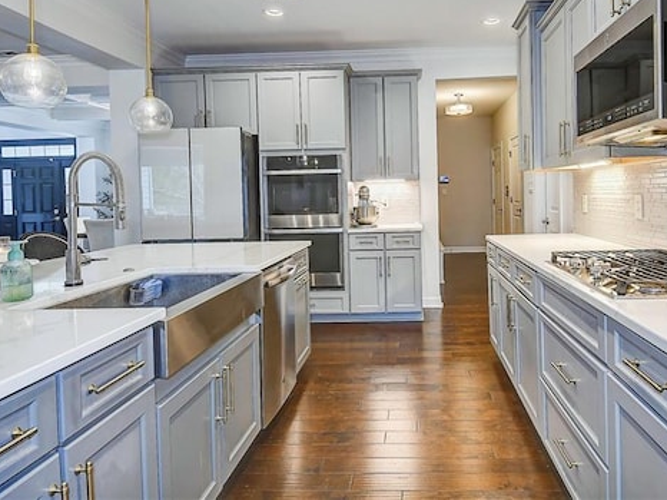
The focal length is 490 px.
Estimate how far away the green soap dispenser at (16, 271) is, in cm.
159.3
